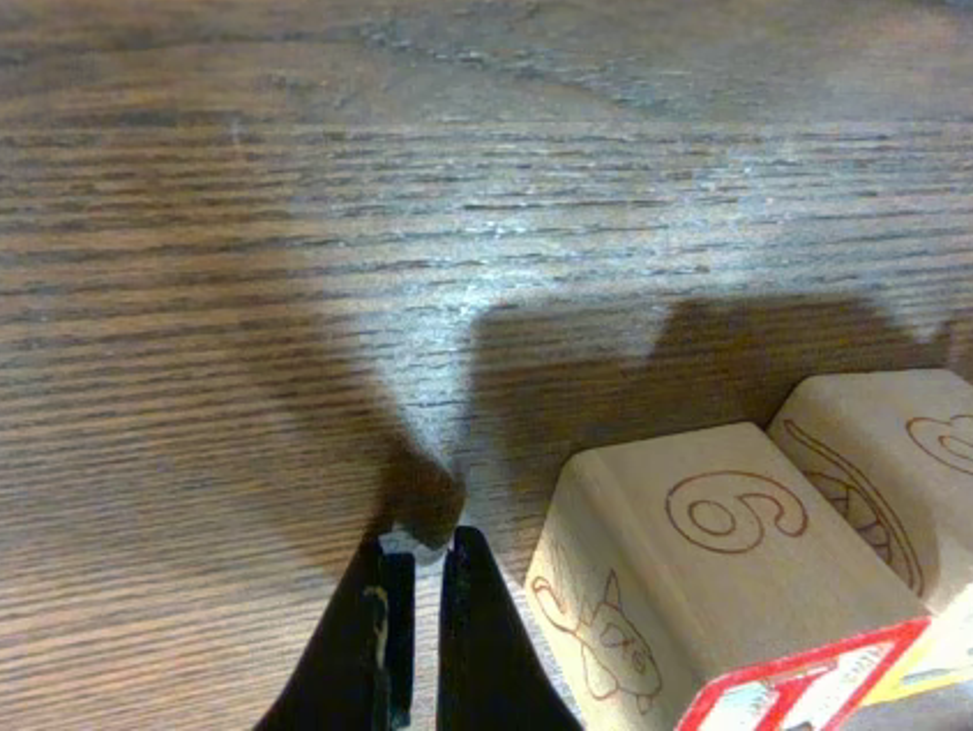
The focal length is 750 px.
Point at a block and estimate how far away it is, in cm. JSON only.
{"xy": [727, 616], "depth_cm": 7.4}
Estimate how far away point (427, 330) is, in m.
0.075
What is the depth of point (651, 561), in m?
0.080
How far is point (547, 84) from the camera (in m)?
0.063
